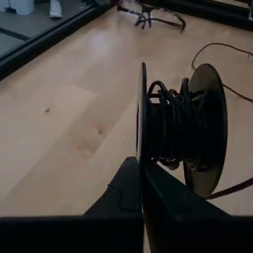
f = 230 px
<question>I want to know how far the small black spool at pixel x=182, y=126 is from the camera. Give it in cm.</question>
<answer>Depth: 11.2 cm.</answer>
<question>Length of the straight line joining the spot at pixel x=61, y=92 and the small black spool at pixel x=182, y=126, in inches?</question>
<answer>Somewhere around 8.8 in.</answer>
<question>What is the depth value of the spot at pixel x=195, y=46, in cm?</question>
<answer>42.1 cm, roughly.</answer>
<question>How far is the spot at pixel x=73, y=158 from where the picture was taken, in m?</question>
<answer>Estimated at 0.231 m.</answer>
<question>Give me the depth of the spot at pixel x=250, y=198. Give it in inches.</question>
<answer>Looks like 8.7 in.</answer>
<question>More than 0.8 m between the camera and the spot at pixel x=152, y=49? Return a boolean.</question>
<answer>false</answer>
